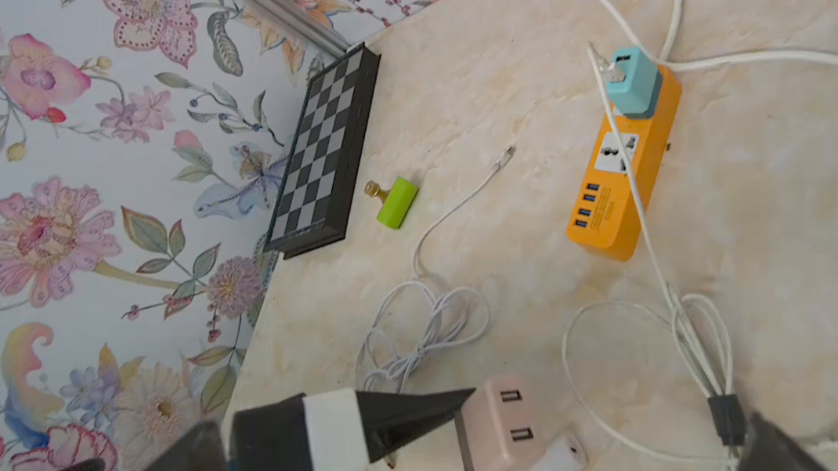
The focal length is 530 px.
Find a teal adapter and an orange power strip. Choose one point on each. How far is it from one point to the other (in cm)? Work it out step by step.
Teal adapter: pixel (637, 92), depth ~ 42.5 cm
Orange power strip: pixel (605, 220), depth ~ 42.4 cm
Offset in the image plane ~ 10.0 cm
Depth offset = 42.5 - 42.4 = 0.1 cm
Distance = sqrt(offset in the image plane**2 + depth offset**2) = sqrt(10.0**2 + 0.1**2) = 10.0 cm
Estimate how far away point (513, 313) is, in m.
0.49
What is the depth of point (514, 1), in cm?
69.1
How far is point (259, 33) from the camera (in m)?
0.96
